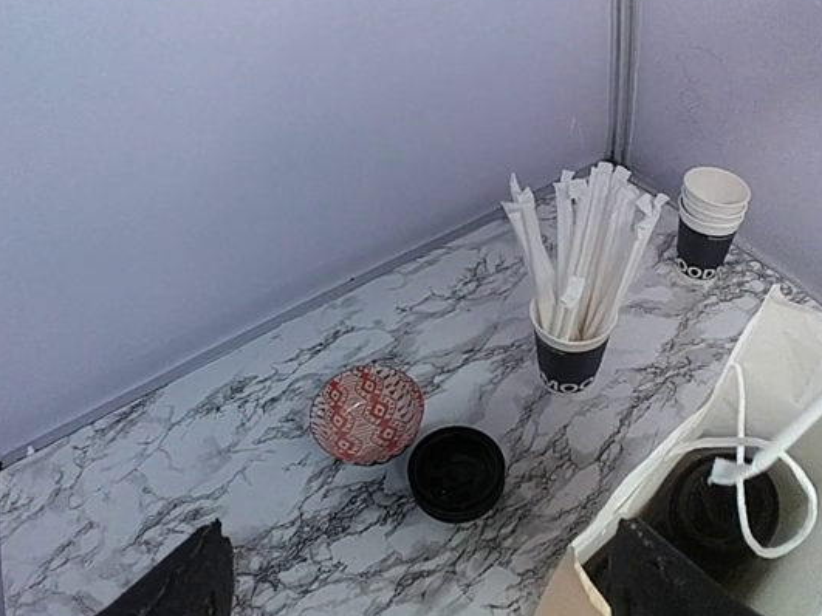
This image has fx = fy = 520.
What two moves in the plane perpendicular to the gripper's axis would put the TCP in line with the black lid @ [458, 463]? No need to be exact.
Move the gripper 4 centimetres right and 27 centimetres down.
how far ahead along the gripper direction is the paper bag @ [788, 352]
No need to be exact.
Looks like 17 centimetres.
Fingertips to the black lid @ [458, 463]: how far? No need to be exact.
That's about 41 centimetres.
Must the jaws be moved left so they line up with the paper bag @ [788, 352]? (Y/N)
N
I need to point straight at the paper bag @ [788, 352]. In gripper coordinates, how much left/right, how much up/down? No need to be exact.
Aligning the claw with the paper bag @ [788, 352] in the gripper's own frame takes 24 centimetres right and 7 centimetres down.
